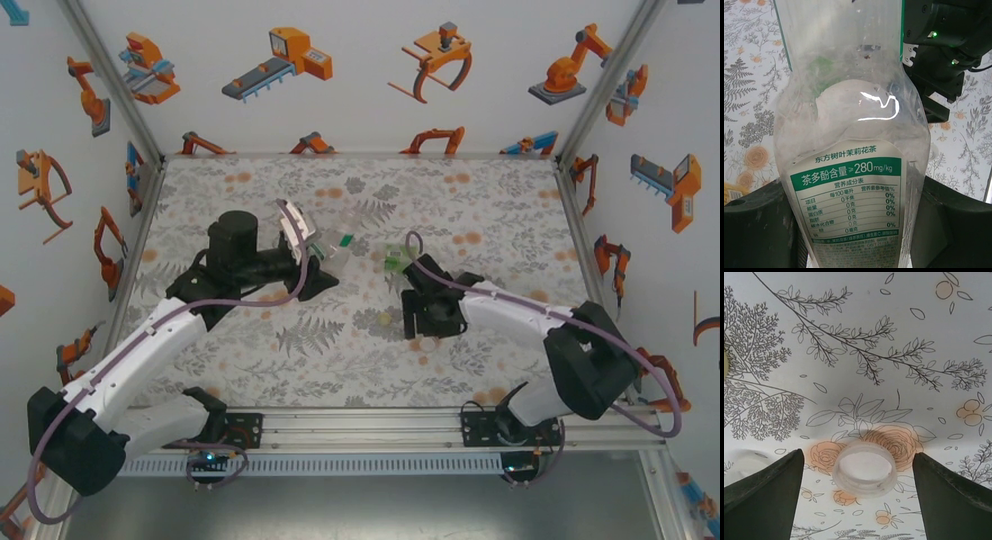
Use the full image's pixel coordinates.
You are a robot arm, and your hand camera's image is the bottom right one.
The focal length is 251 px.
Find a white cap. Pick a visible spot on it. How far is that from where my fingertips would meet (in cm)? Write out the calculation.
Where the fingertips would meet: pixel (857, 456), depth ≈ 14.9 cm
White cap: pixel (865, 470), depth ≈ 16.4 cm
Ahead = object depth - fingertip depth = 16.4 - 14.9 = 1.5 cm
Right of the fingertips ≈ 0.5 cm
Down from the fingertips ≈ 1.1 cm
Straight-line distance = √(ahead² + right² + down²) = √(1.5² + 0.5² + 1.1²) = 1.9 cm
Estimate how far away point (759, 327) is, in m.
0.125
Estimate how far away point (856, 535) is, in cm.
21.4
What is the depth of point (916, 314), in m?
0.116
